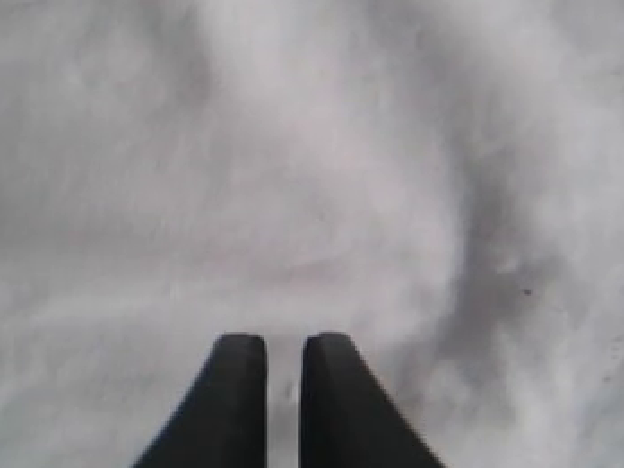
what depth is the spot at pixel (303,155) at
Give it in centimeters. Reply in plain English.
17.2cm or so.
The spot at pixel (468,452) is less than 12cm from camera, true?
no
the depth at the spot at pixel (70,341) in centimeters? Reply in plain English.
Close to 18.1cm.
